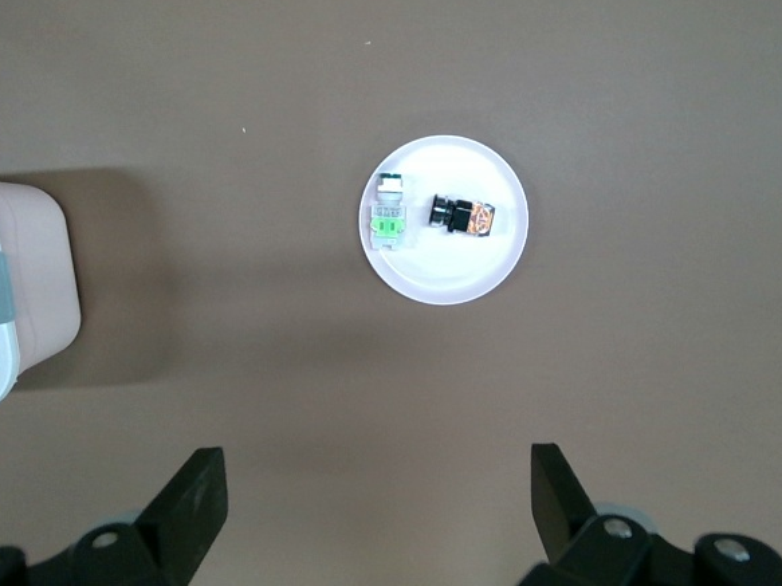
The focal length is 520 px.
Which way and how far, horizontally and vertically, to line the fingers up with the white plate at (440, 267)? Give it in centimeters. No need to be exact. Answer in a sentence.
Getting the TCP in line with the white plate takes 5 cm to the right and 1 cm up.

Tell me the along-axis distance from the gripper's tips to the white plate. Give it in centimeters. No need to be exact. Answer in a sentence.
The along-axis distance from the fingertips to the white plate works out to 43 cm.

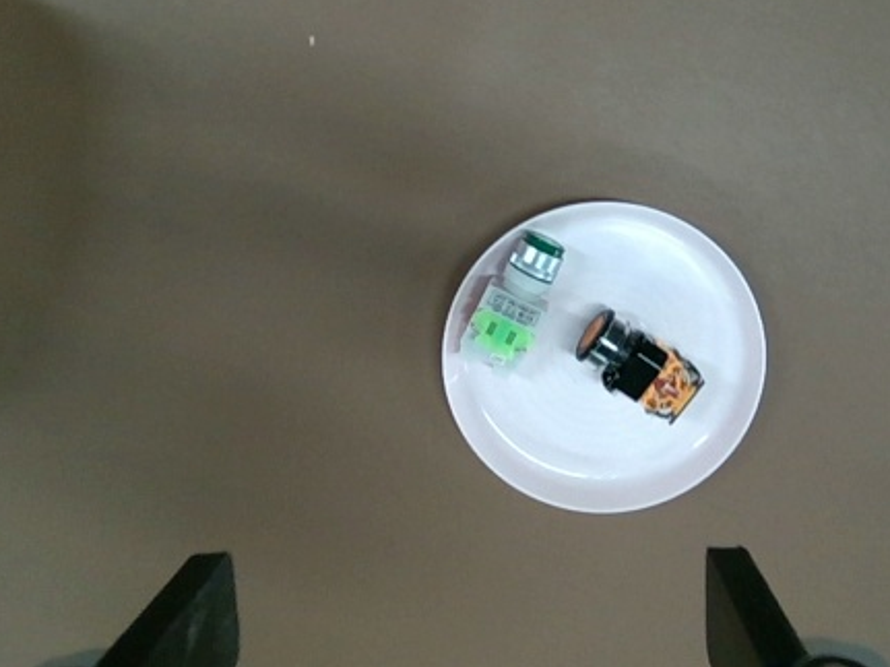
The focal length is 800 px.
Tell me the along-axis distance from the gripper's tips to the white plate at (566, 440). Give it in centimeters. No need to be exact. Answer in a sentence.
The along-axis distance from the fingertips to the white plate at (566, 440) works out to 31 cm.

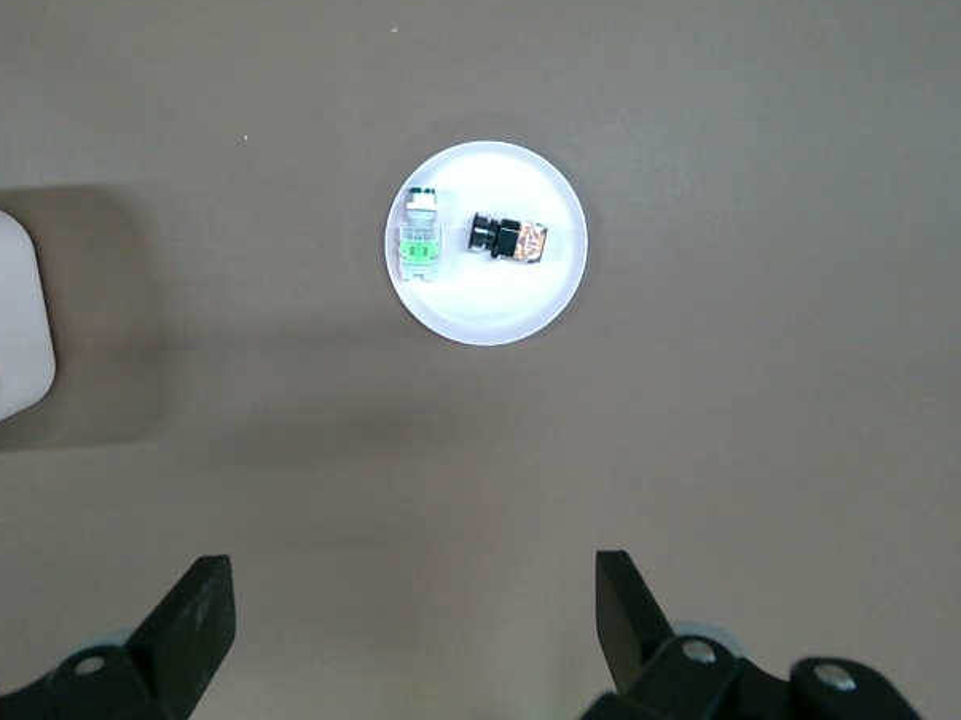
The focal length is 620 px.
Tell me the along-axis distance from the gripper's tips to the white plate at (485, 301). Give it in centimeters. No need to be exact. Answer in a sentence.
The along-axis distance from the fingertips to the white plate works out to 43 cm.

